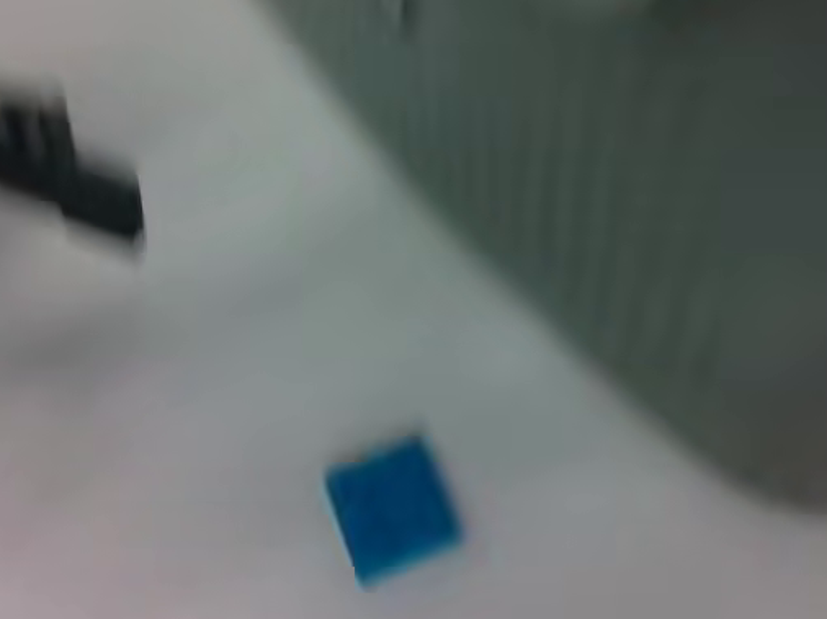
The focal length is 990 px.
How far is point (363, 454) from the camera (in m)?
0.28
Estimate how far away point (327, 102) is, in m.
0.35
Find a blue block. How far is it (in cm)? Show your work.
Location: (391, 500)
Edge pixels: (372, 454), (413, 564)
Size in pixels = √((413 − 372)² + (564 − 454)²) = 117 px
Real size ≈ 3.2 cm
Distance from the camera = focal length × real size ÷ size in pixels = 990 × 3.2 ÷ 117 = 27.1 cm
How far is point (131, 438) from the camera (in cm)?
29.8
